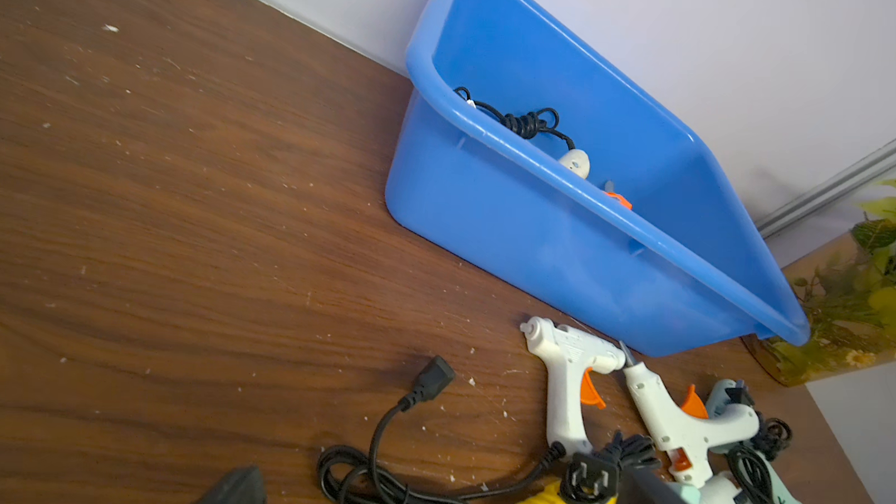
### teleop check: sideways distance from claw to the big white glue gun at (572,352)? In cm, please. Return JSON. Count right as positive.
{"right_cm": 11.6}

### In the approach direction, what's the distance between the fingertips and the big white glue gun at (572,352)? In cm, please. Return JSON.
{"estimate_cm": 18.5}

### Left of the end effector or right of it, where's the orange trigger at (590,398)? Return JSON.
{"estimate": "right"}

### What's the along-axis gap between the gripper tips and the orange trigger at (590,398)? In cm, please. Return JSON.
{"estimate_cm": 16.6}

